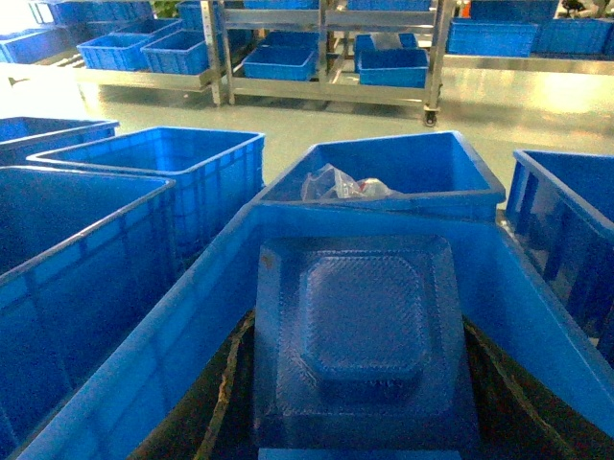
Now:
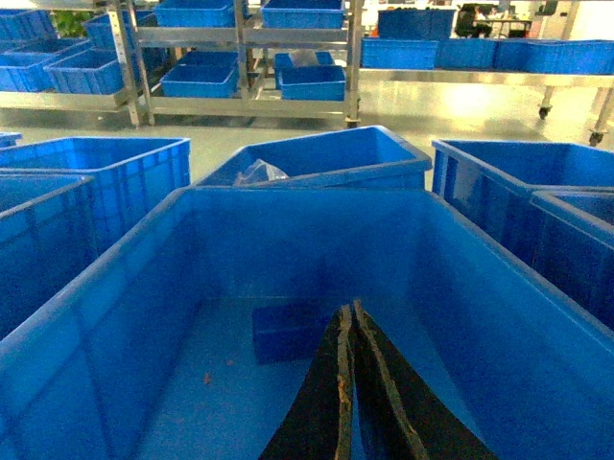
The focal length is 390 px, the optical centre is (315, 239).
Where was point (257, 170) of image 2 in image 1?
[326, 172]
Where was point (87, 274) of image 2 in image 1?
[165, 304]
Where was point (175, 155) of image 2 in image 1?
[249, 151]
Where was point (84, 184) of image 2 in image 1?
[167, 189]
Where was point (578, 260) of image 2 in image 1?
out of view
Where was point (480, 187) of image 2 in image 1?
[560, 210]
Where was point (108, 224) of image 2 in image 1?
[186, 221]
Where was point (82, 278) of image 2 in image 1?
[161, 308]
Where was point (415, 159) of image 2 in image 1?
[488, 190]
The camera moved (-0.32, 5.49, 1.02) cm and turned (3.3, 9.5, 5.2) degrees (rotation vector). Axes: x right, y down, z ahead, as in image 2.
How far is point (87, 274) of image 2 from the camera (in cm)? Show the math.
Match in image 1: (165, 304)
Lens distortion: small
Without the rotation = (165, 304) rotated by (-3.3, -9.5, -5.2) degrees = (91, 352)
Shift in y = 352 - 274 = 78 px
Pixels from centre = 352 - 239 = 113 px
Depth = (focal length × move down - pixels from centre × move ahead) / shift = (390 × 5.49 - 113 × 1.02) / 78 = (2141.1 - 115.26) / 78 = 2025.84 / 78 = 26.0 cm
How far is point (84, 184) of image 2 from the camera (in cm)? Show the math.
Match in image 1: (167, 189)
Lens distortion: small
Without the rotation = (167, 189) rotated by (-3.3, -9.5, -5.2) degrees = (85, 226)
Shift in y = 226 - 184 = 42 px
Pixels from centre = 226 - 239 = -13 px
Depth = (focal length × move down - pixels from centre × move ahead) / shift = (390 × 5.49 - (-13) × 1.02) / 42 = (2141.1 - (-13.26)) / 42 = 2154.36 / 42 = 51.3 cm
